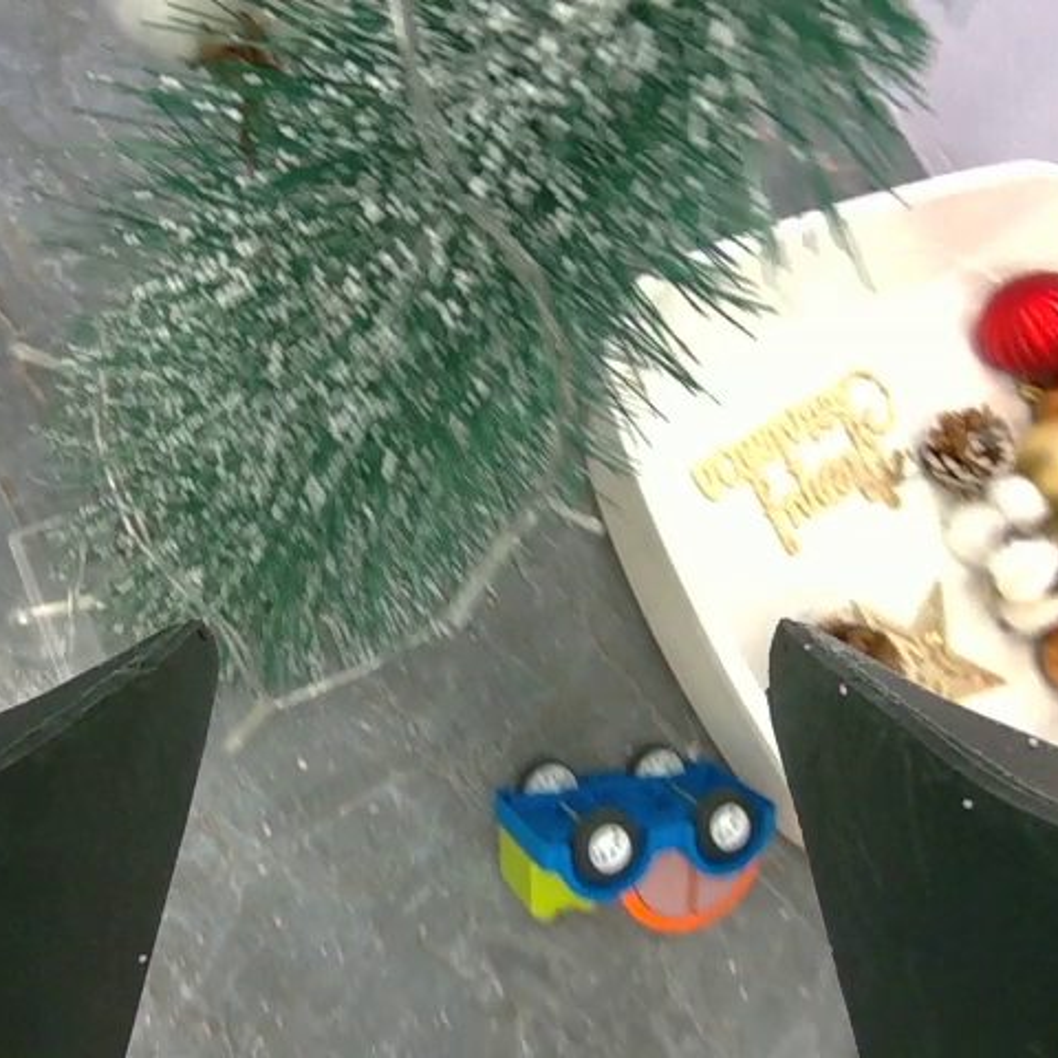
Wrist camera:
1. Which vertical edge of the picture, left or right, is nearest to the red ball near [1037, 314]?
Right
2. If the items were listed from top to bottom as they appear in the image, would the red ball come before the gold star?
Yes
